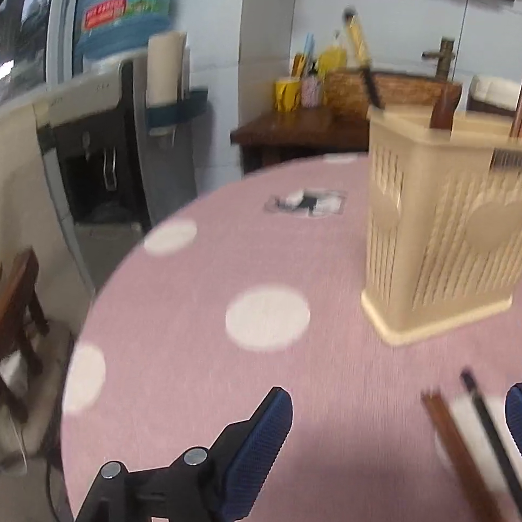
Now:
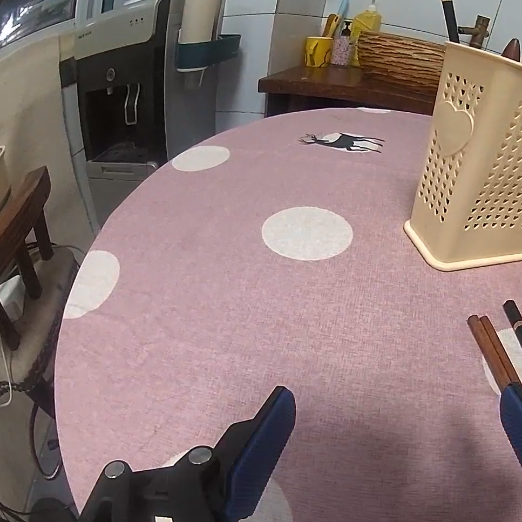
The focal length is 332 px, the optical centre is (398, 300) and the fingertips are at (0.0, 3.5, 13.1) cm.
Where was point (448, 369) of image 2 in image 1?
[401, 450]
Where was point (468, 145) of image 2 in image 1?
[400, 224]
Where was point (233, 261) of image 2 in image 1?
[202, 353]
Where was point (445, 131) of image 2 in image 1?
[379, 211]
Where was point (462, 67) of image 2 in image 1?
[388, 142]
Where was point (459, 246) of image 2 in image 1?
[411, 318]
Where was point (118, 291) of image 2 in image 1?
[106, 388]
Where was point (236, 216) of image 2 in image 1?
[203, 303]
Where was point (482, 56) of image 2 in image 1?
[399, 136]
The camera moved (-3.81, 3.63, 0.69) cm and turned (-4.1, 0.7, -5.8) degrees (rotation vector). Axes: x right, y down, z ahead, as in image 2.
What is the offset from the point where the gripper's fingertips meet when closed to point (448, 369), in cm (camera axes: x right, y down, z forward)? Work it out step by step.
Same point in image 1: (401, 450)
Lens distortion: noticeable, but triangulation still works here
With the camera's turn undone = (401, 450) rotated by (4.1, -0.7, 5.8) degrees = (383, 422)
Parallax in x = 383 - 448 = -65 px
Pixels from centre = 383 - 398 = -15 px
Depth = (focal length · move right - pixels from centre · move ahead) / parallax = (332 · (-3.81) - (-15) · 0.69) / (-65) = (-1264.92 - (-10.35)) / (-65) = -1254.57 / (-65) = 19.3 cm
Right of the camera ≈ 3.0 cm
Down from the camera ≈ 4.1 cm
From the fingertips = (right, down, depth) - fingertips = (3.0, 4.1, 19.3) - (0.0, 3.5, 13.1) = (3.0, 0.6, 6.2) cm
Is that point where the fingertips would close? no
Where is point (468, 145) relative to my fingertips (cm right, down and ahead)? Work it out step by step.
Same point in image 1: (400, 224)
Lens distortion: too large to triangulate
Depth ≈ 17.9 cm
Right of the camera ≈ 4.1 cm
Down from the camera ≈ -9.2 cm
From the fingertips = (right, down, depth) - fingertips = (4.1, -9.2, 17.9) - (0.0, 3.5, 13.1) = (4.1, -12.7, 4.8) cm
Is that point where the fingertips would close? no
